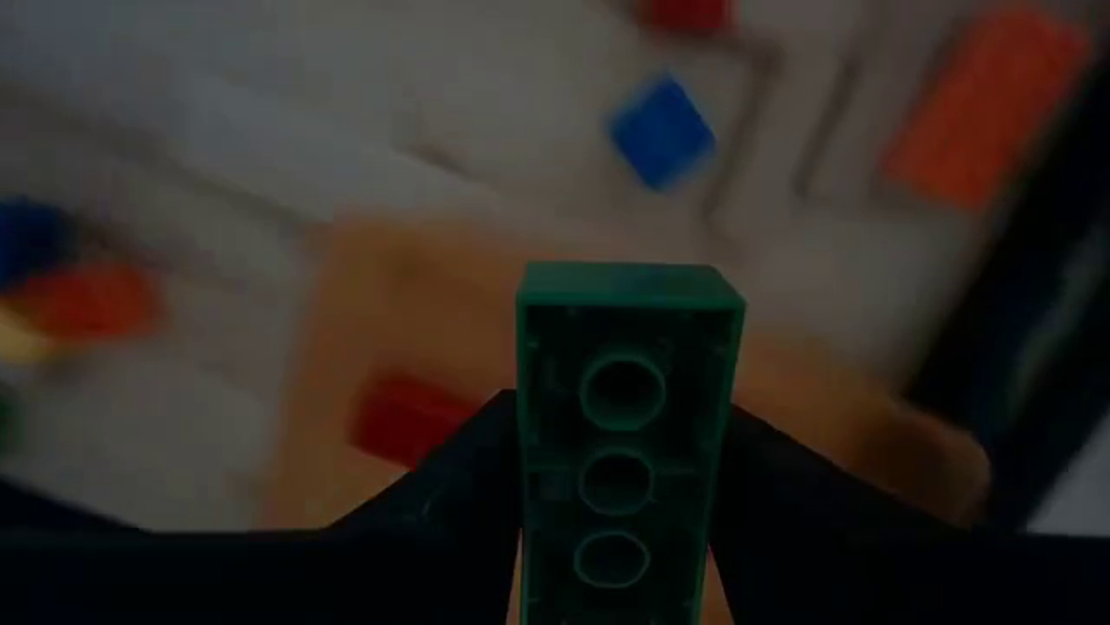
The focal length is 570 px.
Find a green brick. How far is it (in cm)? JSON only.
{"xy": [626, 327], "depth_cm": 8.0}
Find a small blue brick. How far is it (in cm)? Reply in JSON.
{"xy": [661, 132], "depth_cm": 22.2}
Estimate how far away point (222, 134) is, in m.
0.248
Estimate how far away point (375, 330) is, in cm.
27.1
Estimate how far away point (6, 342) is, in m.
0.245
